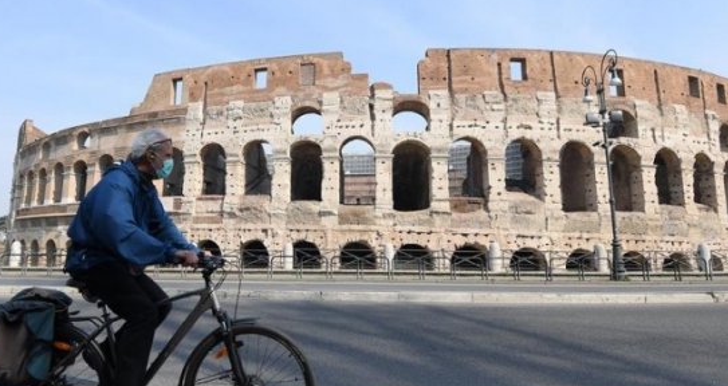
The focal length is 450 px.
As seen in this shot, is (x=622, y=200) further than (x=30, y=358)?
Yes

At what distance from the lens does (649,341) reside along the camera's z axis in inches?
185

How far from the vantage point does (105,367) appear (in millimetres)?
2172

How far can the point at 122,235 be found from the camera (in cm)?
205

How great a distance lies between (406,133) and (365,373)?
60.0ft

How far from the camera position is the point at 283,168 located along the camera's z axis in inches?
839

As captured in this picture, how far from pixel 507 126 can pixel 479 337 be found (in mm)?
18112

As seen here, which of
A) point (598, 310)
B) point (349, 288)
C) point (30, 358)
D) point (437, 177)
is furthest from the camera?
point (437, 177)

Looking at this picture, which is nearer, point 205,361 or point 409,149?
point 205,361

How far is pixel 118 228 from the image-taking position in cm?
206

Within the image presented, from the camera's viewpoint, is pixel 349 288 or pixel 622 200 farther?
pixel 622 200

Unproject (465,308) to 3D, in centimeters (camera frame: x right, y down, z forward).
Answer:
(156, 178, 688)

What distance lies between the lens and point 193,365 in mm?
2211

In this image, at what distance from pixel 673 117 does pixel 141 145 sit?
27001mm

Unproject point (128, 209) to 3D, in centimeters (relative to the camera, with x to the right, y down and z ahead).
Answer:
(-112, 8, 213)

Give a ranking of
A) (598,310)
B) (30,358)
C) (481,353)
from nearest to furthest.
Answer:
(30,358) < (481,353) < (598,310)

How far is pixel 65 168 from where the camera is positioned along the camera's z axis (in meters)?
25.0

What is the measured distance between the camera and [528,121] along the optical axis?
2161cm

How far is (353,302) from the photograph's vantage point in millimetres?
7597

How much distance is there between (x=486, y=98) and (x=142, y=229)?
21100 millimetres

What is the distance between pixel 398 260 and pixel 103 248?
17.5 m

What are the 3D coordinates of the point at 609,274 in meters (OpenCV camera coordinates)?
(8.36, 2.77, 15.42)

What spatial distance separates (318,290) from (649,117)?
21.2 m
